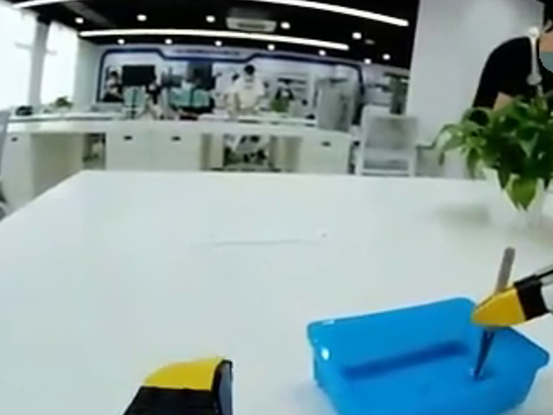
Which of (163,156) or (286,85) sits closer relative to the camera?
(163,156)

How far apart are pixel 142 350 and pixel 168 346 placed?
27 millimetres

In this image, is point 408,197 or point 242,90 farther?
point 242,90

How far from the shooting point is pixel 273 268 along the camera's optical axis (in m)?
0.51

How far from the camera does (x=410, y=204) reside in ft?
2.84

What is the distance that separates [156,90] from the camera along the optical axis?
216.51 inches

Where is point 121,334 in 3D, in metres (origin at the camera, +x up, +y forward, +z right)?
(-0.127, 0.343, -0.171)

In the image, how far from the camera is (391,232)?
664 mm

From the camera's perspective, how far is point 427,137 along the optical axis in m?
3.32

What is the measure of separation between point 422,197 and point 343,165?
1920 millimetres

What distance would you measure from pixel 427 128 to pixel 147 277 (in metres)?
3.42

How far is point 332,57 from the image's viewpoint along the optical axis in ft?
16.66

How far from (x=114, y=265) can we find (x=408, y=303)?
0.41 m

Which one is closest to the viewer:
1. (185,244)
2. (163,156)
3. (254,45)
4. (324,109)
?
(185,244)

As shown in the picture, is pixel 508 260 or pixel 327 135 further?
pixel 327 135

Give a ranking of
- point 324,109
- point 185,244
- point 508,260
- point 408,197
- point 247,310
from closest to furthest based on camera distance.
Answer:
point 508,260
point 247,310
point 185,244
point 408,197
point 324,109

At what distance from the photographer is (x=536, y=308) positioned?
21.4cm

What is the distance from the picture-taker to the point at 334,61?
5087mm

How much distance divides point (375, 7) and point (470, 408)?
210.37 inches

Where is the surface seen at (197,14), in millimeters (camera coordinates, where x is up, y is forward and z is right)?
(2948, 5217, -1485)

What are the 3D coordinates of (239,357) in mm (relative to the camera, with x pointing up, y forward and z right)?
(-137, 325, -43)

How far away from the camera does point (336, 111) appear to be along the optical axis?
3.44 meters

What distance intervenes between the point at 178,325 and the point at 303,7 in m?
5.39
